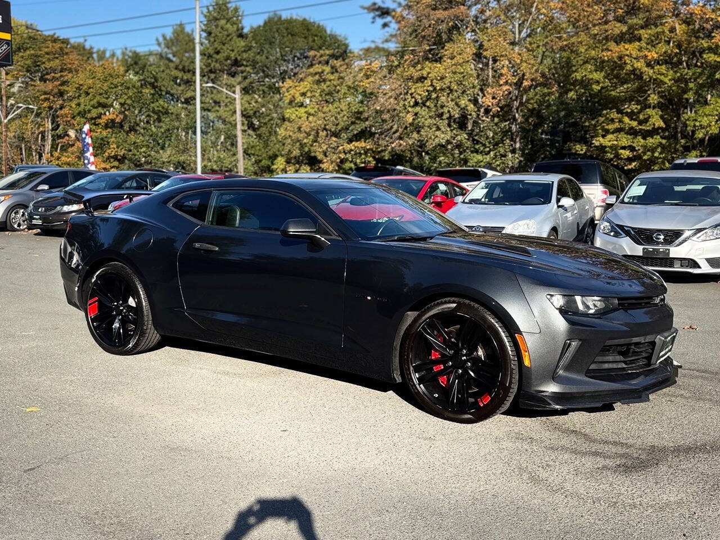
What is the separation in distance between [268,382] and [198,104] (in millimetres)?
33321

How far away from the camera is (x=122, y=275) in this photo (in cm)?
602

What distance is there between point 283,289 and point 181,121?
56.0 metres

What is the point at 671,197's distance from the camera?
11578mm

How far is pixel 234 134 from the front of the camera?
58.4 meters

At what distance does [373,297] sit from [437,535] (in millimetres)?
1917

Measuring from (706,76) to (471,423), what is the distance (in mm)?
21644

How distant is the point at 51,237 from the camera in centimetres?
1789

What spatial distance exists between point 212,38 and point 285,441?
229 feet

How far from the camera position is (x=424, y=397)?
4.68m

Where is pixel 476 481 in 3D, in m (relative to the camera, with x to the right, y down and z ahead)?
(0.59, 1.07, 3.71)

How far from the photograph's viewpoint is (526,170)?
34.0 m

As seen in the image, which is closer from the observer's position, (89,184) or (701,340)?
(701,340)

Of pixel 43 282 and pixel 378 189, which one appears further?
pixel 43 282

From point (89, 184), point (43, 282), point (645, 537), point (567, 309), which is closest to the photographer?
point (645, 537)

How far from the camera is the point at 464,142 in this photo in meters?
32.1

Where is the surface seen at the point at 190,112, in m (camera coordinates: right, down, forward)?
(-13.68, -12.77, 59.69)

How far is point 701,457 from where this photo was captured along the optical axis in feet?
13.4

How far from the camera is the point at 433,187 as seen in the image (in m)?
15.6

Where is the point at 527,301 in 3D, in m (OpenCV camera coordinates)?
(0.98, 0.18, 4.33)

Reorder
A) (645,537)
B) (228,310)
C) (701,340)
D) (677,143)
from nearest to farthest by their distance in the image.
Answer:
(645,537) → (228,310) → (701,340) → (677,143)

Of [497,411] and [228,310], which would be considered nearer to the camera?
[497,411]

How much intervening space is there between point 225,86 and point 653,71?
48.6m
